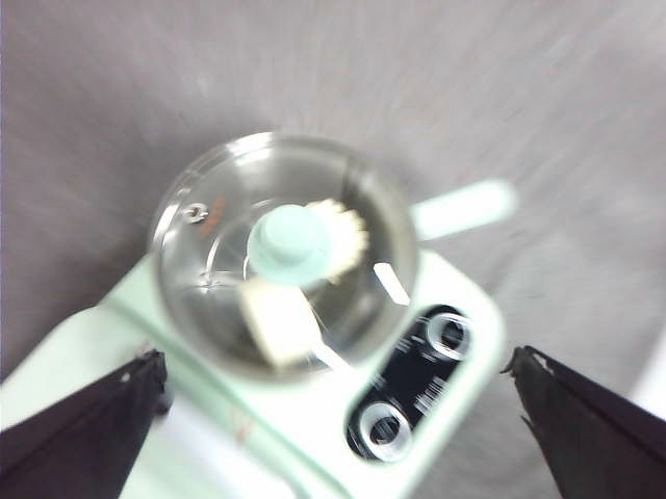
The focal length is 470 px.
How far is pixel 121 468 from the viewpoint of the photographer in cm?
10.3

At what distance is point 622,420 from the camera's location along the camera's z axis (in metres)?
0.083

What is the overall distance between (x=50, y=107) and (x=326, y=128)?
251 millimetres

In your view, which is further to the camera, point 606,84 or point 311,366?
point 606,84

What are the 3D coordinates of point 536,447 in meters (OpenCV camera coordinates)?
(0.167, 0.169, 0.406)

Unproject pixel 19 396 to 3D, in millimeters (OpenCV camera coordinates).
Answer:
(-198, 91, 292)

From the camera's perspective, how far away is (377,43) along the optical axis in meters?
0.484

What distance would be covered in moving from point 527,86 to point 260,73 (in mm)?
274

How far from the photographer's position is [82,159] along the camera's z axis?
42.2 cm

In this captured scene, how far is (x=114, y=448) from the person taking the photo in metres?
0.100

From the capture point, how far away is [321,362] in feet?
0.901

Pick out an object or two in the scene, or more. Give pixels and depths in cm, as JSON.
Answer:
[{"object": "lid knob", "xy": [290, 245], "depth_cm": 23.4}]

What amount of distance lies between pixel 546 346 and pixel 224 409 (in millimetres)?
289

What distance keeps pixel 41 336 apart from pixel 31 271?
5.5cm

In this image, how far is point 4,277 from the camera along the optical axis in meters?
0.390

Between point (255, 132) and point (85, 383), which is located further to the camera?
point (255, 132)

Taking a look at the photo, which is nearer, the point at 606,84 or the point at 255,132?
the point at 255,132

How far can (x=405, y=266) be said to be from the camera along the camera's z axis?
11.44 inches
